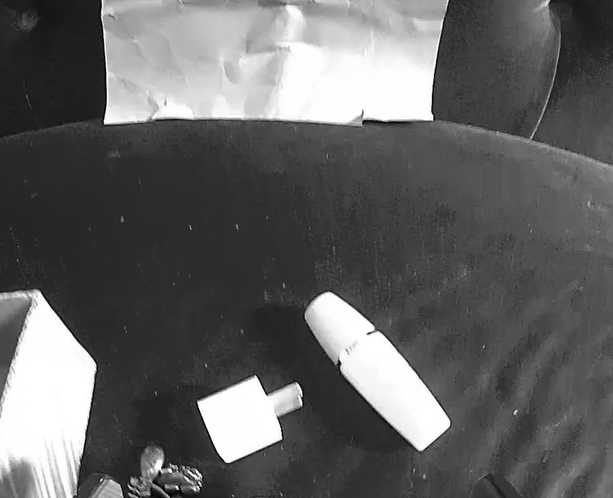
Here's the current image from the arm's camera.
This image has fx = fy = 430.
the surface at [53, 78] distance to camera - 15 inches.
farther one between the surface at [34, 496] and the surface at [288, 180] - The surface at [288, 180].
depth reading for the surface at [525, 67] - 14 inches.
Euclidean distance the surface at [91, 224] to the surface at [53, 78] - 9 inches.
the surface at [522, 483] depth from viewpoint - 7 inches.
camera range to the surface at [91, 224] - 11 inches.
